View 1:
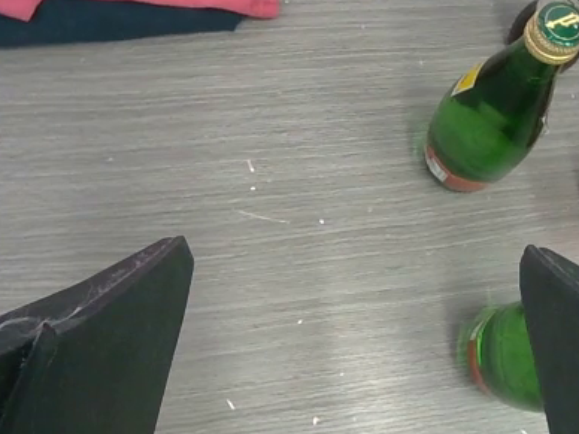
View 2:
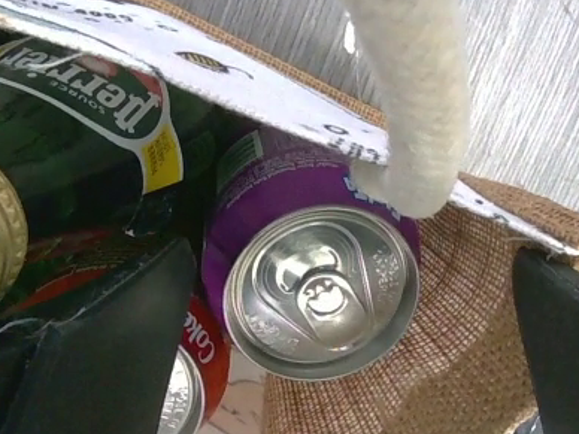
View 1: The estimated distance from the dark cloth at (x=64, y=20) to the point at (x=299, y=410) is 32.6 cm.
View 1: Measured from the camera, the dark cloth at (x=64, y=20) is 44.3 cm away.
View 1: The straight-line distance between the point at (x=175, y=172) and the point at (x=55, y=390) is 35.8 cm.
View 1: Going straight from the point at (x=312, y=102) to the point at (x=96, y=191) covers 17.1 cm.
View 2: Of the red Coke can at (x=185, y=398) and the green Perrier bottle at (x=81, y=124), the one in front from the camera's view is the green Perrier bottle.
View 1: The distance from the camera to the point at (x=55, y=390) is 9.0 cm.
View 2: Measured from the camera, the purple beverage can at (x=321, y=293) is 14.3 cm away.
